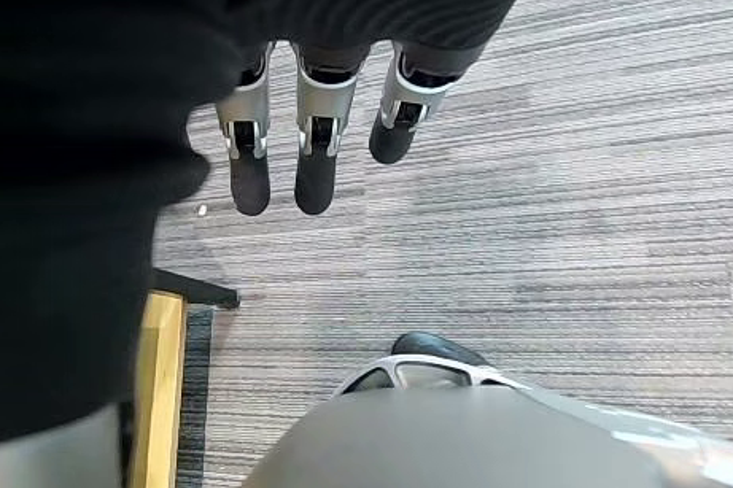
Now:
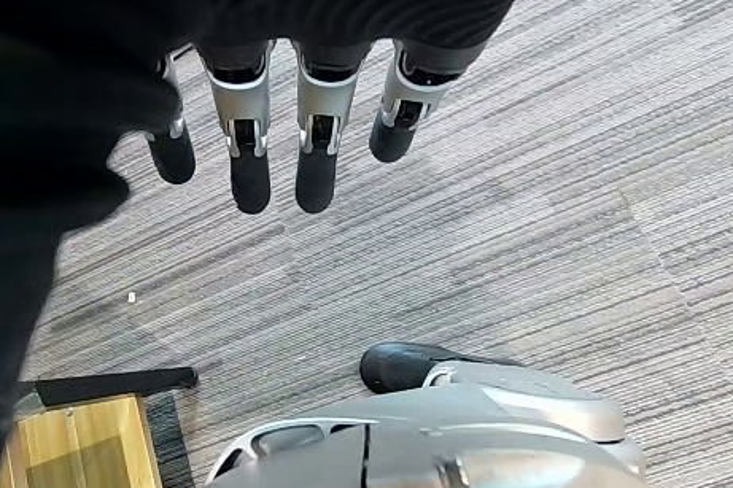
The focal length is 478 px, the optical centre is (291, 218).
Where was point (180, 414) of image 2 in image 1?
[213, 329]
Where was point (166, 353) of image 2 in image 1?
[217, 271]
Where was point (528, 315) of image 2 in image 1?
[581, 355]
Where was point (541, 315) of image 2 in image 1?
[594, 359]
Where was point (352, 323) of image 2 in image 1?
[399, 303]
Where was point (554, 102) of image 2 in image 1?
[690, 152]
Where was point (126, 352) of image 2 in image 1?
[183, 258]
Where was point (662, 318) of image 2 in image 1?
[720, 405]
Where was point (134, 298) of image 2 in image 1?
[204, 211]
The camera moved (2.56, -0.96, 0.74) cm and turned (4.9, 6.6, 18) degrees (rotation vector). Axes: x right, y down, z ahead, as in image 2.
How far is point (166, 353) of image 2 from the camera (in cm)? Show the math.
Same point in image 1: (217, 271)
Lens distortion: small
Without the rotation = (217, 271) rotated by (-4.9, -6.6, -18) degrees = (186, 344)
Parallax in x = 186 − 166 = 20 px
Pixels from centre = 186 − 291 = -105 px
Depth = (focal length × move right − pixels from centre × move ahead) / parallax = (478 × 2.56 − (-105) × 0.74) / 20 = (1223.68 − (-77.7)) / 20 = 1301.38 / 20 = 65.1 cm
